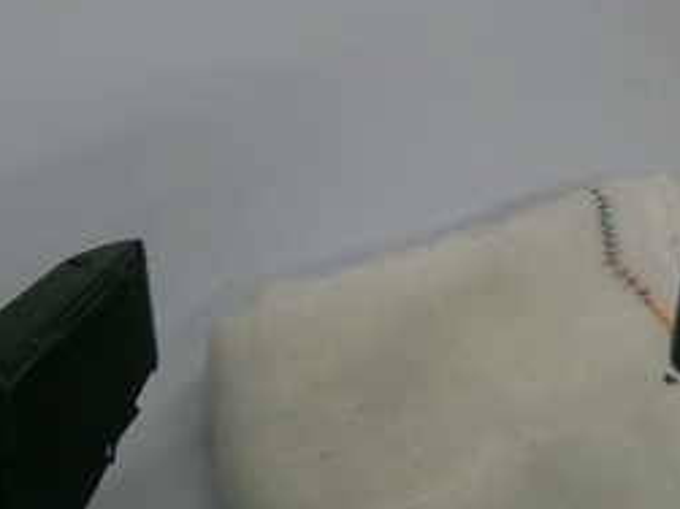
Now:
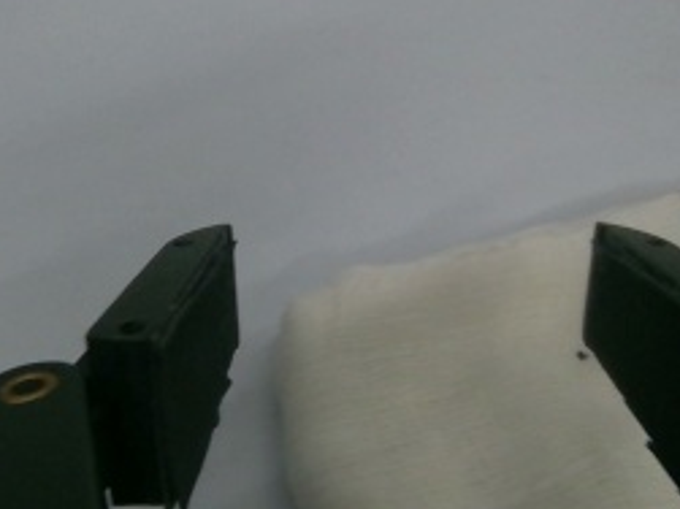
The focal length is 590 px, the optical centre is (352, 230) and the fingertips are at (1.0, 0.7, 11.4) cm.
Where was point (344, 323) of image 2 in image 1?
[266, 338]
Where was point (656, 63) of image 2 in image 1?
[562, 70]
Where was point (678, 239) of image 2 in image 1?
[591, 232]
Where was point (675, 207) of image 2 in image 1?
[585, 202]
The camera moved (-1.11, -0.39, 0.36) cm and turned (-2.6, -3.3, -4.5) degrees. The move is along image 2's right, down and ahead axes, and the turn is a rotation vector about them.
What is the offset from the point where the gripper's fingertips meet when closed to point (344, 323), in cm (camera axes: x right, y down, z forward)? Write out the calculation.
Match in image 1: (266, 338)
Lens distortion: small
With the camera's turn undone = (266, 338) rotated by (2.6, 3.3, 4.5) degrees = (294, 304)
Shift in x = 294 - 344 = -50 px
Pixels from centre = 294 - 352 = -58 px
Depth = (focal length * move right - pixels from centre * move ahead) / shift = (590 * (-1.11) - (-58) * 0.36) / (-50) = (-654.9 - (-20.88)) / (-50) = -634.02 / (-50) = 12.7 cm
Right of the camera = (x - centre x) * depth / focal length = (344 - 352) * 12.7 / 590 = -0.2 cm
Down from the camera = (y - centre y) * depth / focal length = (323 - 230) * 12.7 / 590 = 2.0 cm
Offset = (right, down, depth) - fingertips = (-0.2, 2.0, 12.7) - (1.0, 0.7, 11.4) = (-1.2, 1.3, 1.3) cm
Between the fingers? maybe
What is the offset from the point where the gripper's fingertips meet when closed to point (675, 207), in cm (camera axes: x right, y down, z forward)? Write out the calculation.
Match in image 1: (585, 202)
Lens distortion: small
With the camera's turn undone = (585, 202) rotated by (2.6, 3.3, 4.5) degrees = (628, 194)
Shift in x = 628 - 675 = -47 px
Pixels from centre = 628 - 352 = 276 px
Depth = (focal length * move right - pixels from centre * move ahead) / shift = (590 * (-1.11) - 276 * 0.36) / (-47) = (-654.9 - 99.36) / (-47) = -754.26 / (-47) = 16.0 cm
Right of the camera = (x - centre x) * depth / focal length = (675 - 352) * 16.0 / 590 = 8.8 cm
Down from the camera = (y - centre y) * depth / focal length = (207 - 230) * 16.0 / 590 = -0.6 cm
Offset = (right, down, depth) - fingertips = (8.8, -0.6, 16.0) - (1.0, 0.7, 11.4) = (7.8, -1.3, 4.6) cm
Between the fingers? no
